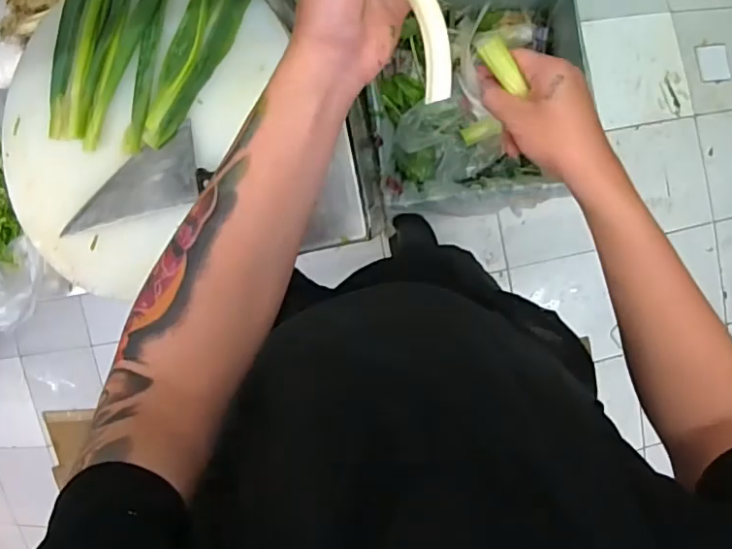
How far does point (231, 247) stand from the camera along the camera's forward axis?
379 mm

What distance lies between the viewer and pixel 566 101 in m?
0.439

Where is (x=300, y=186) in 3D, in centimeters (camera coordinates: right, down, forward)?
(-4.4, -5.8, 39.4)

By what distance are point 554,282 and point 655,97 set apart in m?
0.553

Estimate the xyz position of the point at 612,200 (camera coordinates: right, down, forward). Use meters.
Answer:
(0.191, -0.056, 0.436)

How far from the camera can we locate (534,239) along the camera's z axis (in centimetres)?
141.4

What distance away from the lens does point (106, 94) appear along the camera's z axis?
568 mm

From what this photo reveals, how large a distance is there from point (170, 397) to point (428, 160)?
738mm

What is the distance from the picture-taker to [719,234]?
1.413 metres

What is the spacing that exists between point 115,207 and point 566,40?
0.704 metres

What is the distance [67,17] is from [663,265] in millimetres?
645

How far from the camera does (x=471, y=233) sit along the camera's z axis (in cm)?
146.0

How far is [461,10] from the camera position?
3.150ft

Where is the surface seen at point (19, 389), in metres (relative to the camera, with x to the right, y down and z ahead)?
(-1.084, 0.372, 1.617)

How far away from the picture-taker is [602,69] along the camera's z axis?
4.597 ft

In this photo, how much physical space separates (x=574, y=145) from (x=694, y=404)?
22.8cm

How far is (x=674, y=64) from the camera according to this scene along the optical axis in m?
1.336
